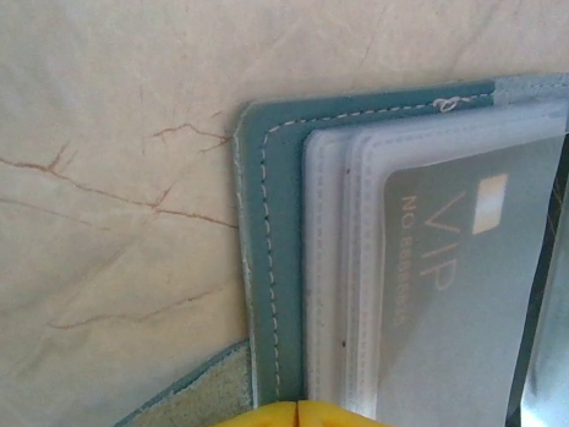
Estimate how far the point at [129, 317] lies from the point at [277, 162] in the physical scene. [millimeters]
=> Roughly 33 millimeters
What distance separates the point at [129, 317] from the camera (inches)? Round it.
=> Roughly 3 inches
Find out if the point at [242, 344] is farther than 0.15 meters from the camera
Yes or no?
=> No
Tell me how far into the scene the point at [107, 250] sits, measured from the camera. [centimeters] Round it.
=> Roughly 7 centimeters
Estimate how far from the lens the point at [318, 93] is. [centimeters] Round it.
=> Roughly 8 centimeters
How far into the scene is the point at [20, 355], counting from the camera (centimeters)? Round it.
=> Roughly 6 centimeters
